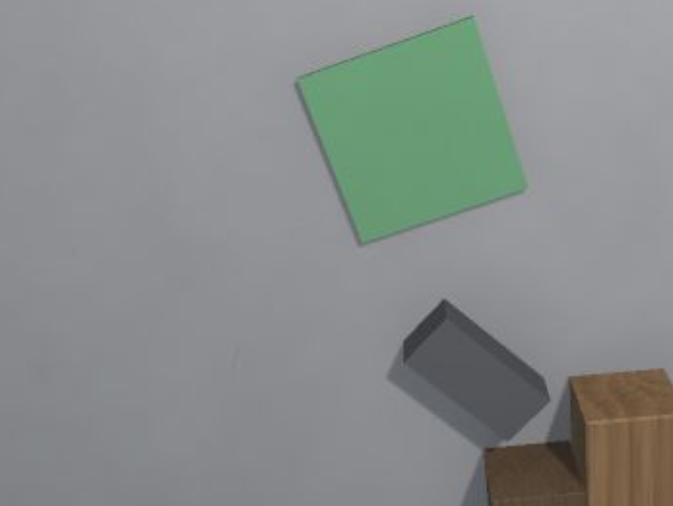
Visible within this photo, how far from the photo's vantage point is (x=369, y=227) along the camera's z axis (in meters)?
0.408

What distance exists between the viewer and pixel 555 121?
0.390 m

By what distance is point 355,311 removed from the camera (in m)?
0.429

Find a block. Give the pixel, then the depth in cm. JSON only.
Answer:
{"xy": [476, 371], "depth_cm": 41.2}

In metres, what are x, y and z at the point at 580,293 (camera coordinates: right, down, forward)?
(0.114, 0.019, 0.419)

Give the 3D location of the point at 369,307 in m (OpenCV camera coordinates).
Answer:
(0.016, 0.025, 0.428)

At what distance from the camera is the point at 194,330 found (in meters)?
0.438

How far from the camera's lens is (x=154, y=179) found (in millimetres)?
412

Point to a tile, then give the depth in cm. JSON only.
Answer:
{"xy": [416, 130], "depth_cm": 39.1}

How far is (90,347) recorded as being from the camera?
0.445 metres

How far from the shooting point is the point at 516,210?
15.98 inches

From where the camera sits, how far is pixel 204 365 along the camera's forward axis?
44.5 centimetres
